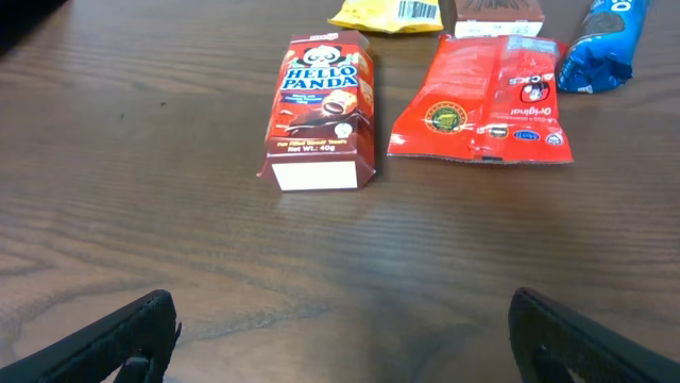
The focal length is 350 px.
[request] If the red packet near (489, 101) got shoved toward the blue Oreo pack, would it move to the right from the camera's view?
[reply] yes
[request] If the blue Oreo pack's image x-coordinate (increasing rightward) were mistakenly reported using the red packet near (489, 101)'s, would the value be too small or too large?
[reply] too small
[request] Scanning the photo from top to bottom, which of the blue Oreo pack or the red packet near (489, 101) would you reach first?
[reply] the blue Oreo pack
